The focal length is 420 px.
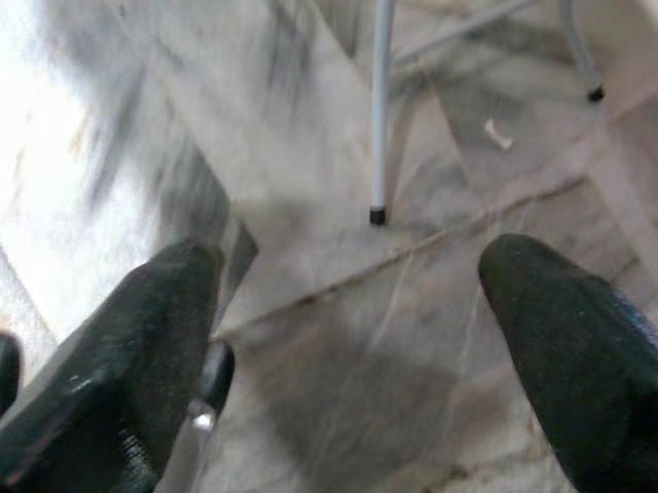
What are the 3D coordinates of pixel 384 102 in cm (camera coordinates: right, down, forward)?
(8.9, -22.0, 64.9)

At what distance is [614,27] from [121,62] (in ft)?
3.306

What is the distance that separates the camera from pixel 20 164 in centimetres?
63.8

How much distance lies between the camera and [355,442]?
2.164 ft

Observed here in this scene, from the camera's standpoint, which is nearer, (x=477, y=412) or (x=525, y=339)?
(x=525, y=339)

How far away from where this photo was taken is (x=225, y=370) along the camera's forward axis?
63.0cm

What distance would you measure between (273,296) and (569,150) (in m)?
0.662

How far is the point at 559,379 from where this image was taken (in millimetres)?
71

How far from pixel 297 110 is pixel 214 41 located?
0.189m

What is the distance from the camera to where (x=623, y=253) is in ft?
2.719

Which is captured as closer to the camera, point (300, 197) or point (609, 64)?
point (300, 197)

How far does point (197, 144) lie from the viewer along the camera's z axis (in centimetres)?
69.0

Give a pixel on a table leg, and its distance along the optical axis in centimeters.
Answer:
(380, 103), 64.9 centimeters

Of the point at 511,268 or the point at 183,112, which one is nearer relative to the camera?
the point at 511,268

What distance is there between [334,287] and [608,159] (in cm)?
64.6

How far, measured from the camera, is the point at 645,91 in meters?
0.893

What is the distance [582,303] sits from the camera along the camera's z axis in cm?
6.8

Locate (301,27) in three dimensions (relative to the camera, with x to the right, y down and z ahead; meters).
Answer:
(-0.047, -0.397, 0.762)
